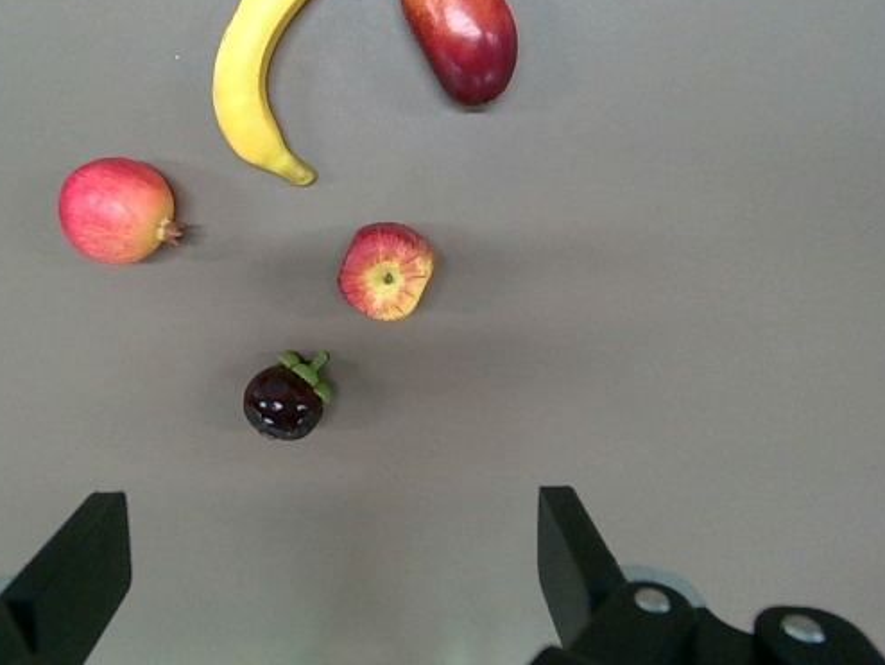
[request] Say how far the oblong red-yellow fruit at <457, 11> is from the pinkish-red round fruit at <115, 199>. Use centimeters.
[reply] 26.2
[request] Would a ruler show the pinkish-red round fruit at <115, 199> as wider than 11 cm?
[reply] No
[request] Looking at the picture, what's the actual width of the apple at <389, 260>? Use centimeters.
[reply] 5.9
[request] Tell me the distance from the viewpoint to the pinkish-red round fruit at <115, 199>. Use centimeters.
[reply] 47.4
